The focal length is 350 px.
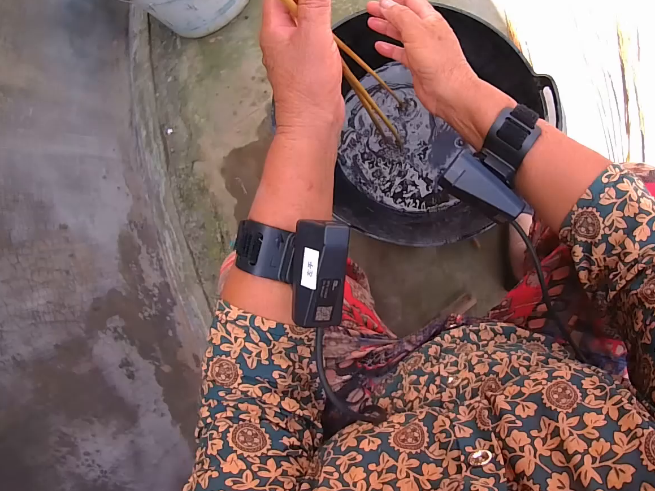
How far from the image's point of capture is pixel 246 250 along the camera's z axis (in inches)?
9.44

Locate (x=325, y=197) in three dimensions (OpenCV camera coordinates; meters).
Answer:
(-0.002, -0.035, 0.252)

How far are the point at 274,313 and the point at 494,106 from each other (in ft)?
0.760

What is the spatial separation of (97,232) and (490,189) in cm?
66.9

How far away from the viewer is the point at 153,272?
711 millimetres

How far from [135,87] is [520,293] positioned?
0.971 metres

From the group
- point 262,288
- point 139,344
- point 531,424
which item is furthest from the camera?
point 139,344

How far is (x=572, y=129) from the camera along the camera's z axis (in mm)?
622

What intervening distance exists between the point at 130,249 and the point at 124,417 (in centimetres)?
34.8

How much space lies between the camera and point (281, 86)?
215 millimetres

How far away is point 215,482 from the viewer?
0.185 metres

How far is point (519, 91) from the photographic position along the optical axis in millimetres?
497

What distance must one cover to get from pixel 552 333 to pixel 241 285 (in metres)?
0.331

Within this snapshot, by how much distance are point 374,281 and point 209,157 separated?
0.484m

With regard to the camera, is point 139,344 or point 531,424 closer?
point 531,424

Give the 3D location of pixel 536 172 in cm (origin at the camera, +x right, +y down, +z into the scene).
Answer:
(15.8, -5.6, 22.7)

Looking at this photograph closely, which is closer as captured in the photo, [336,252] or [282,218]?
[336,252]

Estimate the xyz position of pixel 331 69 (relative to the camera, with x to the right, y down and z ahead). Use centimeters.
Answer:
(0.0, -11.5, 20.8)

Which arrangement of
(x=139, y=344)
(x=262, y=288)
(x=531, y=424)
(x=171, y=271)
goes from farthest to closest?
(x=171, y=271), (x=139, y=344), (x=262, y=288), (x=531, y=424)

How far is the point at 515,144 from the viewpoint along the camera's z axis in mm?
229

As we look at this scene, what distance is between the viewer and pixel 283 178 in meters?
0.229

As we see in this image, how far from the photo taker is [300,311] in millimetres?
223
